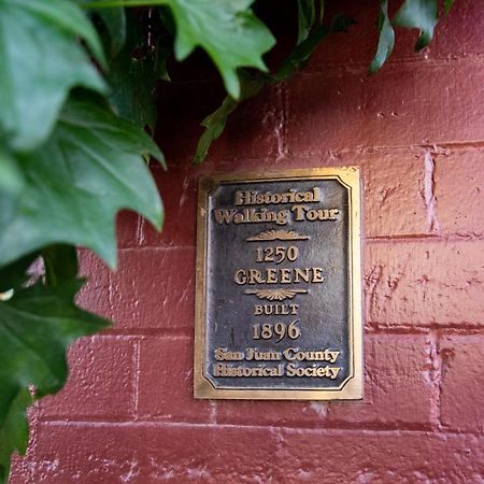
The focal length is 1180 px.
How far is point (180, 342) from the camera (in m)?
1.04
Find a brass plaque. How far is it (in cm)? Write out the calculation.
Pixel: (280, 285)
Edges: (275, 397), (284, 171)
Size in pixels = sqrt((284 - 275)^2 + (397 - 171)^2) = 226 px
True size ≈ 19.6 cm
Distance from the camera = focal length * true size / size in pixels = 1180 * 19.6 / 226 = 102.3 cm
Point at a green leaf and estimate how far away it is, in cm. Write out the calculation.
Pixel: (261, 81)
Edges: (193, 160), (345, 16)
Size in pixels = sqrt((345 - 193)^2 + (160 - 16)^2) = 209 px
True size ≈ 17.7 cm
Distance from the camera = focal length * true size / size in pixels = 1180 * 17.7 / 209 = 99.9 cm
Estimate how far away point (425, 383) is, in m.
0.98
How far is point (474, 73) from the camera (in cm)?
102.2
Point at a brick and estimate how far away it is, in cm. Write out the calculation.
Pixel: (394, 384)
Edges: (354, 427), (429, 341)
Size in pixels = sqrt((429 - 354)^2 + (427 - 341)^2) = 114 px
True size ≈ 9.5 cm
Distance from the camera = focal length * true size / size in pixels = 1180 * 9.5 / 114 = 98.3 cm
